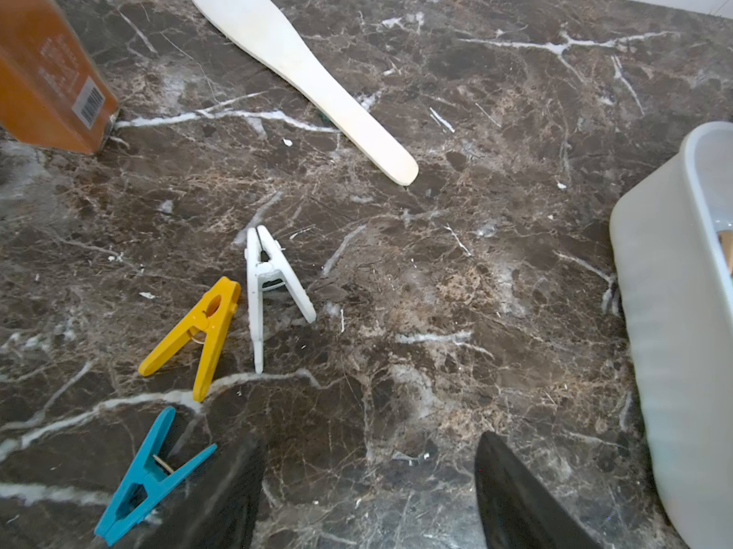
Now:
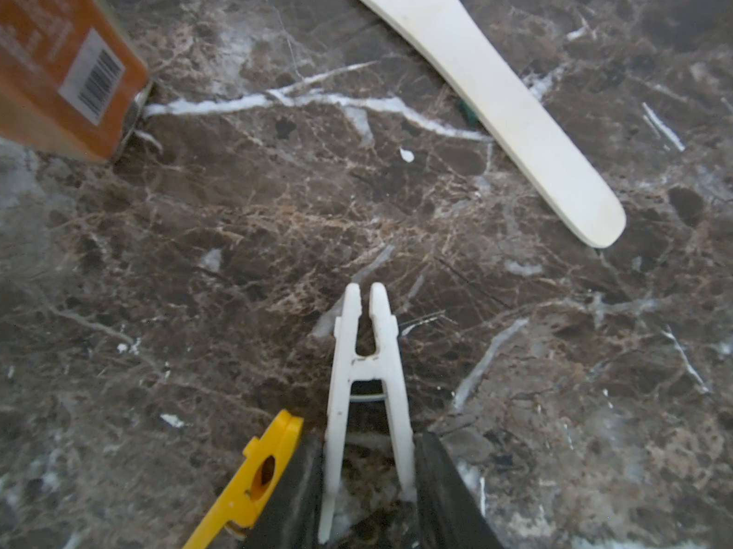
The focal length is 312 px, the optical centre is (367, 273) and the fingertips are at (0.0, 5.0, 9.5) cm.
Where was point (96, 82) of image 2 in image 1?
[90, 105]
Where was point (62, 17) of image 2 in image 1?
[74, 70]
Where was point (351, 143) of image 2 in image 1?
[252, 137]
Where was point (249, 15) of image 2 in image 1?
[182, 68]
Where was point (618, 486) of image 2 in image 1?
[421, 306]
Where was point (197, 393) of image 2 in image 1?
[162, 279]
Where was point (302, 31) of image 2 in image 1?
[217, 76]
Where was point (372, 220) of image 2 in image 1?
[268, 178]
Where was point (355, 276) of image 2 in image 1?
[259, 209]
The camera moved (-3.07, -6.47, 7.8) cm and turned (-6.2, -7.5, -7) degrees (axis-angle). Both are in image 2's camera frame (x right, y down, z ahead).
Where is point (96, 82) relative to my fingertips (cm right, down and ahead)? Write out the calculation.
Same point in image 1: (90, 105)
Lens distortion: small
Without the rotation = (90, 105) rotated by (6.2, 7.5, 7) degrees = (163, 48)
Shift in x = 163 − 96 = 67 px
Pixels from centre = 163 − 367 = -204 px
Depth = (focal length × move right − pixels from centre × move ahead) ÷ shift = (312 × (-3.07) − (-204) × 7.8) ÷ 67 = (-957.84 − (-1591.2)) ÷ 67 = 633.36 ÷ 67 = 9.5 cm
Right of the camera ≈ -8.3 cm
Down from the camera ≈ -5.5 cm
Offset = (right, down, depth) − fingertips = (-8.3, -5.5, 9.5) − (0.0, 5.0, 9.5) = (-8.3, -10.5, 0.0) cm
Between the fingers? no
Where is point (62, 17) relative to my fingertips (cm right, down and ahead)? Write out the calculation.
Same point in image 1: (74, 70)
Lens distortion: small
Without the rotation = (74, 70) rotated by (6.2, 7.5, 7) degrees = (150, 11)
Shift in x = 150 − 62 = 88 px
Pixels from centre = 150 − 367 = -217 px
Depth = (focal length × move right − pixels from centre × move ahead) ÷ shift = (312 × (-3.07) − (-217) × 7.8) ÷ 88 = (-957.84 − (-1692.6)) ÷ 88 = 734.76 ÷ 88 = 8.3 cm
Right of the camera ≈ -8.2 cm
Down from the camera ≈ -6.4 cm
Offset = (right, down, depth) − fingertips = (-8.2, -6.4, 8.3) − (0.0, 5.0, 9.5) = (-8.2, -11.4, -1.2) cm
Between the fingers? no
